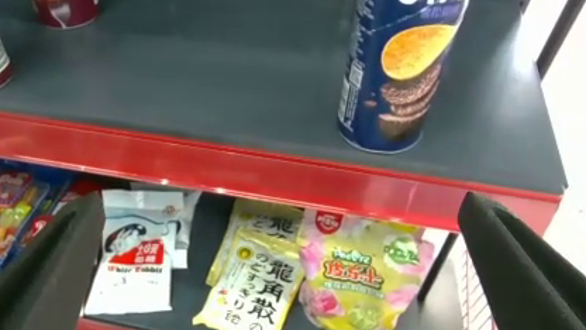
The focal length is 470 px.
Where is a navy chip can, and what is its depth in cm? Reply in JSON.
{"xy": [412, 0], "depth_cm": 25.3}
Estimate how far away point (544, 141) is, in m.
0.347
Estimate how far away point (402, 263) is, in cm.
57.9
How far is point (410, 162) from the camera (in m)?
0.334
